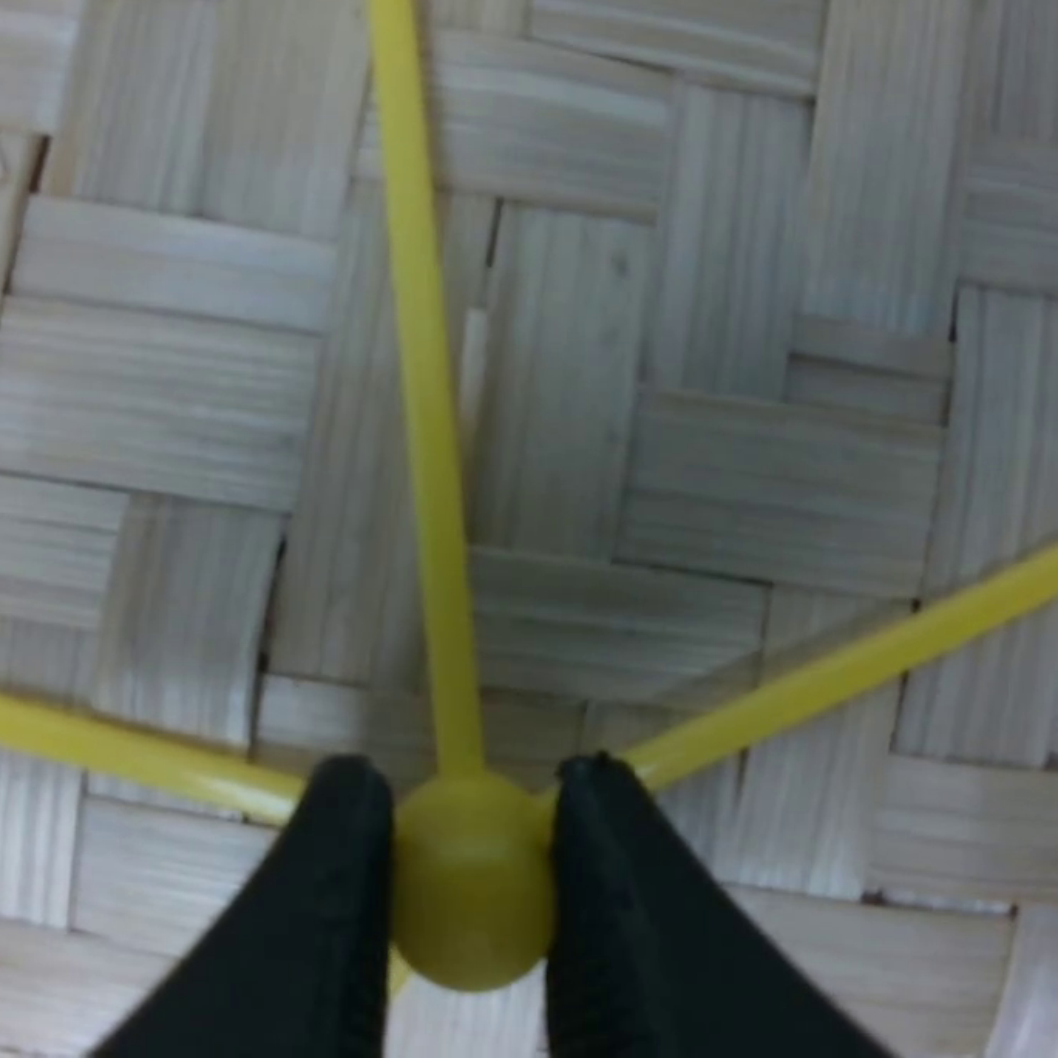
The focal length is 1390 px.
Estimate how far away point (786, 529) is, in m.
0.12
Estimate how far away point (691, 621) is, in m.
0.12
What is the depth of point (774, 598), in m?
0.12
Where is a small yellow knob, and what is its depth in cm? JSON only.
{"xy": [474, 870], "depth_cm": 10.8}
